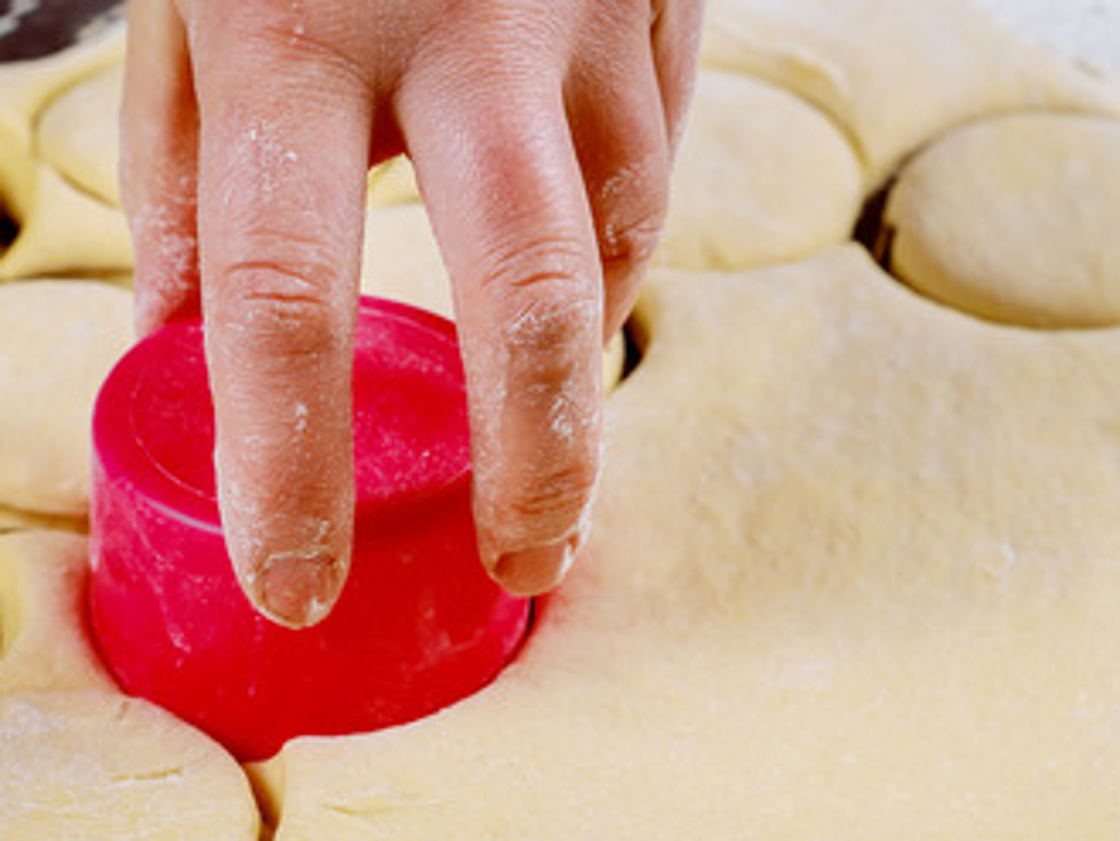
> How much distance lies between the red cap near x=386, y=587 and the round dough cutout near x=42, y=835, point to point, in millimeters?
61 mm
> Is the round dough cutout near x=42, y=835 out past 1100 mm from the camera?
no
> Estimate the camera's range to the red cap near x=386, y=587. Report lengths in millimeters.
467 mm
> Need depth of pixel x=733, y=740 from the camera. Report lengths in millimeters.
479 mm
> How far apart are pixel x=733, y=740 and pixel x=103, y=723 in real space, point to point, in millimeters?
94 mm
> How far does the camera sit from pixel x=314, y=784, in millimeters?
474 mm
